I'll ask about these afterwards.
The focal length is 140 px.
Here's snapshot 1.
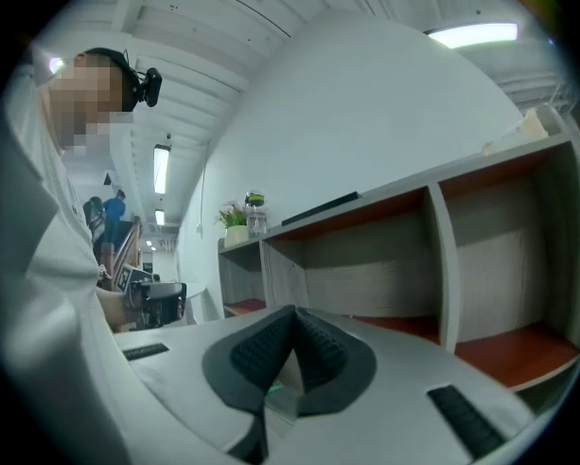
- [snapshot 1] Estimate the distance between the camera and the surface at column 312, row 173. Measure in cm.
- 39.0 centimeters
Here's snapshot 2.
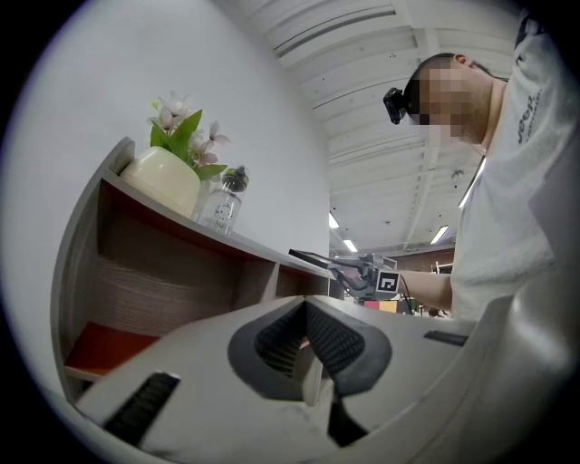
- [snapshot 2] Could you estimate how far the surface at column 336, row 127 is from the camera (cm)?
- 134.3 centimeters
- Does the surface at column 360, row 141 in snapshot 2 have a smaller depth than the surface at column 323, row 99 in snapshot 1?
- no
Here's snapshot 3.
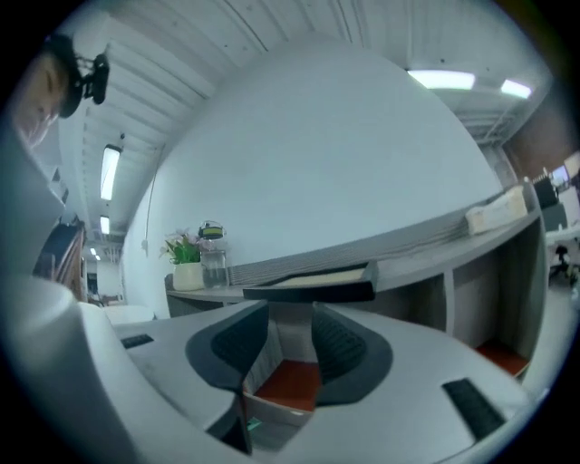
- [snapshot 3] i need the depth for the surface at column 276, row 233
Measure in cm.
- 33.4 centimeters
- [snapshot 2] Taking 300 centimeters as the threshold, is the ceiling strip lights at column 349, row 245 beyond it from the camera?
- yes
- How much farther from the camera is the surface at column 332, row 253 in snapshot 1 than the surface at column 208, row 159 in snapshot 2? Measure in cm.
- 11.0 centimeters
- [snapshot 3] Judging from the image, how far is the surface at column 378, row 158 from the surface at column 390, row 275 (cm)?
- 25.7 centimeters
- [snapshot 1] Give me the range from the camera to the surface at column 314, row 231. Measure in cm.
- 29.3 centimeters
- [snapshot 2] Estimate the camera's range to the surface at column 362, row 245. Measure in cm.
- 479.9 centimeters
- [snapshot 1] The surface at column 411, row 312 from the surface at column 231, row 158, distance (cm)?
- 110.9 centimeters
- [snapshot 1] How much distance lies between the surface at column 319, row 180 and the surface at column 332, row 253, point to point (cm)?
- 19.6 centimeters
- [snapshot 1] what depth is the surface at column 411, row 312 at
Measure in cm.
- 19.8 centimeters
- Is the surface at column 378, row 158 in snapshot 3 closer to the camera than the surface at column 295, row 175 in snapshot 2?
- yes
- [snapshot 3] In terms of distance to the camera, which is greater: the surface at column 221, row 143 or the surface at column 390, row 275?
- the surface at column 221, row 143
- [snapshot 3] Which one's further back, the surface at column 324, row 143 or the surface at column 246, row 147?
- the surface at column 246, row 147
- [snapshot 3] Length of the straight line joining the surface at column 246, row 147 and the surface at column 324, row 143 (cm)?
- 28.4 centimeters
